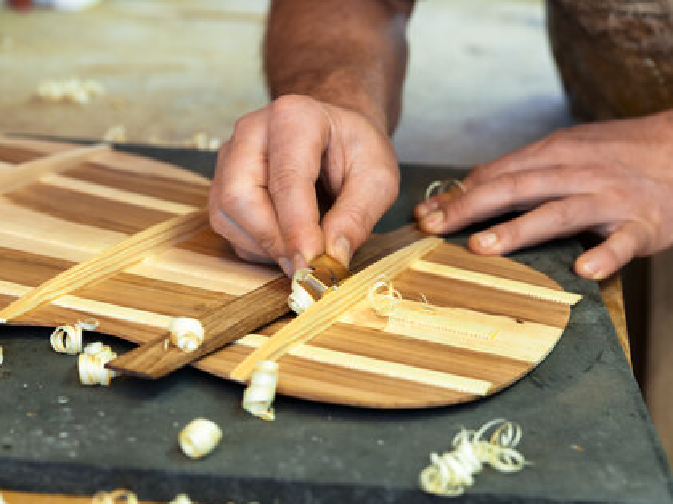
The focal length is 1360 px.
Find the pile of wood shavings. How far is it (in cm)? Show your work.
Position in the image: (473, 458)
Opposite edges: (421, 487), (521, 432)
Apparent span = sqrt((521 - 421)^2 + (487 - 432)^2) = 114 px
Physical span: about 5.2 cm
Depth = focal length * physical span / apparent span = 1360 * 5.2 / 114 = 62.0 cm
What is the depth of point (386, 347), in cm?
69.3
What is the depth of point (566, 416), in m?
0.664
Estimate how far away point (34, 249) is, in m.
0.796
